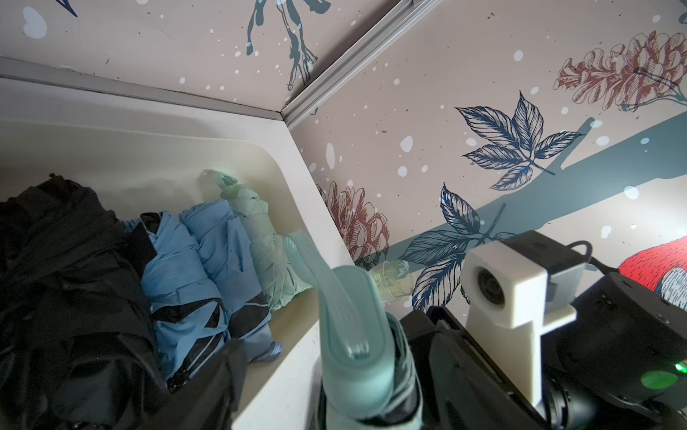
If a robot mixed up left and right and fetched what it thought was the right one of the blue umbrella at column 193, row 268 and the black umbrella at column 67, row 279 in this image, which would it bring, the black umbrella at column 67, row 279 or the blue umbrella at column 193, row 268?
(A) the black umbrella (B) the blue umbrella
A
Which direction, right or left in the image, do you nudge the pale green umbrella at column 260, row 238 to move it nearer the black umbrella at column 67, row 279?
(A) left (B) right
A
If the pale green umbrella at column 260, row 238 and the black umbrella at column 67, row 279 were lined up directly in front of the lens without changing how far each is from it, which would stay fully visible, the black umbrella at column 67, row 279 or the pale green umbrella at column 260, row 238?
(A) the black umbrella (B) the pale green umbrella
A
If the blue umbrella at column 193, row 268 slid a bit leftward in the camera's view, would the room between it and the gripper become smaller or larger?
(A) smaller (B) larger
B
